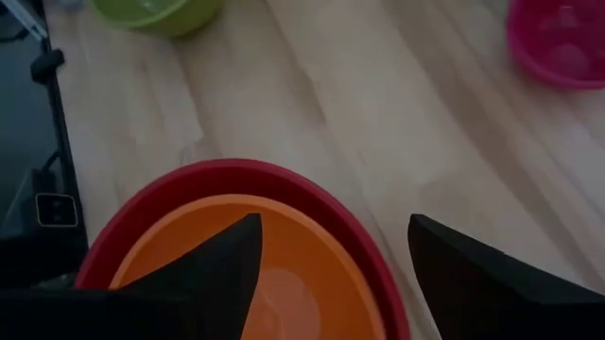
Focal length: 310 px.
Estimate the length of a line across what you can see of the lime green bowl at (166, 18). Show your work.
Physical size ≈ 13.8 cm
Edges: (104, 18), (211, 18)
Size in the image = 211 − 104 = 107 px
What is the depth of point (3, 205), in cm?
41.4
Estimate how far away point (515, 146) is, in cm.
28.0
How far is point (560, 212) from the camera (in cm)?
26.0
